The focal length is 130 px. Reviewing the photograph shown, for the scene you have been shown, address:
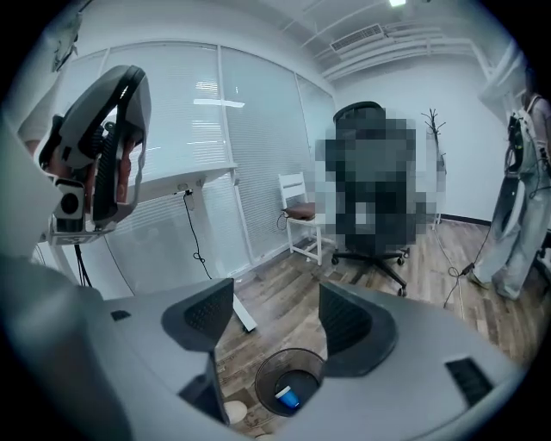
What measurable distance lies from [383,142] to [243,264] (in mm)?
1382

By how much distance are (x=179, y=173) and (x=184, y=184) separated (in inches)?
9.61

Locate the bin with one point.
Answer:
(290,380)

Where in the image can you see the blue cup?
[288,399]

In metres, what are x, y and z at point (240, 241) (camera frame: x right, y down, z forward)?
(-0.318, 0.232, 1.167)

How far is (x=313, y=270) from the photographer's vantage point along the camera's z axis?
109.1cm

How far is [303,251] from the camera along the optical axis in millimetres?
1281

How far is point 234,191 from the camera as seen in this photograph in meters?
1.079

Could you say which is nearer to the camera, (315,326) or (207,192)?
(315,326)

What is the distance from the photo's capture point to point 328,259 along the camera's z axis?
1187 mm

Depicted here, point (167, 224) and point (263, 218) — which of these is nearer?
point (167, 224)

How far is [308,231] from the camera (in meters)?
1.752

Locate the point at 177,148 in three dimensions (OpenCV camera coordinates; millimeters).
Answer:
(-713, -498, 757)

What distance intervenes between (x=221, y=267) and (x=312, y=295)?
2.136ft

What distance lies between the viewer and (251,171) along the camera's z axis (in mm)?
1144

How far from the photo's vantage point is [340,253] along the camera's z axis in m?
1.061

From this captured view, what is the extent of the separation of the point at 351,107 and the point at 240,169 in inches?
36.05

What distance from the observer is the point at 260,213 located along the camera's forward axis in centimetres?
125.6

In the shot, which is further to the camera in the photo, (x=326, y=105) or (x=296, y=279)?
(x=326, y=105)

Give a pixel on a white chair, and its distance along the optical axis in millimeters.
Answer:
[294,191], 1356 millimeters
